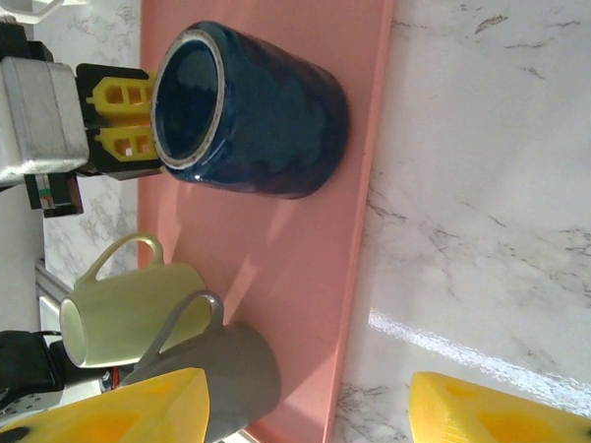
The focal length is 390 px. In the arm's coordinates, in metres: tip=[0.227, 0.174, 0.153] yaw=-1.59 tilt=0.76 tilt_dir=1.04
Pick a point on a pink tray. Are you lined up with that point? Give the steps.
Pink tray: pixel (279, 258)
Going straight down, the gripper lands at: (484, 290)
Gap right in the image ~ -0.145 m
Gap up in the image ~ 0.004 m
Image right, in the arm's axes = (cos(yaw), sin(yaw)) = (cos(-1.59), sin(-1.59)) = (-0.019, -1.000)
Image up, in the arm's axes = (-sin(yaw), cos(yaw)) = (1.000, -0.019)
Move = gap right * image right + gap up * image up = -0.145 * (-0.019, -1.000) + 0.004 * (1.000, -0.019) = (0.007, 0.145) m
Target = tip + move = (0.227, 0.174) + (0.007, 0.145) = (0.234, 0.319) m
Distance to move = sqrt(0.007**2 + 0.145**2) = 0.145 m
Lined up (within 0.02 m)? 0.145 >= 0.02, so no
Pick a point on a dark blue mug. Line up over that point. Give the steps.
Dark blue mug: pixel (251, 118)
Going straight down, the gripper lands at: (484, 290)
Gap right in the image ~ -0.089 m
Gap up in the image ~ 0.086 m
Image right, in the arm's axes = (cos(yaw), sin(yaw)) = (cos(-1.59), sin(-1.59)) = (-0.019, -1.000)
Image up, in the arm's axes = (-sin(yaw), cos(yaw)) = (1.000, -0.019)
Move = gap right * image right + gap up * image up = -0.089 * (-0.019, -1.000) + 0.086 * (1.000, -0.019) = (0.088, 0.087) m
Target = tip + move = (0.227, 0.174) + (0.088, 0.087) = (0.315, 0.261) m
Distance to move = sqrt(0.088**2 + 0.087**2) = 0.124 m
Lined up already (within 0.02 m)? 0.124 >= 0.02, so no
